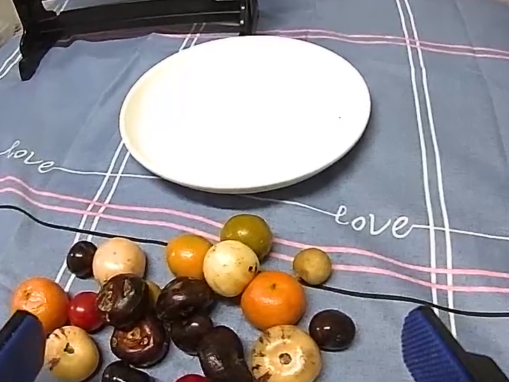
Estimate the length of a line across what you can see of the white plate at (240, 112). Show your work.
Physical span ≈ 25.4 cm
Edges: (120, 119), (370, 108)
Span in pixels = sqrt((370 - 120)^2 + (119 - 108)^2) = 250 px
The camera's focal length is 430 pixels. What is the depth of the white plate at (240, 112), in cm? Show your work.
Depth = focal length * physical span / span in pixels = 430 * 25.4 / 250 = 43.7 cm
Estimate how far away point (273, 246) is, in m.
0.347
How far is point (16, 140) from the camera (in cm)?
48.7
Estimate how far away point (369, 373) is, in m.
0.262
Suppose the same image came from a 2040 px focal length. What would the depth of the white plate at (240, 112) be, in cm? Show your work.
Depth = focal length * physical span / span in pixels = 2040 * 25.4 / 250 = 207.3 cm
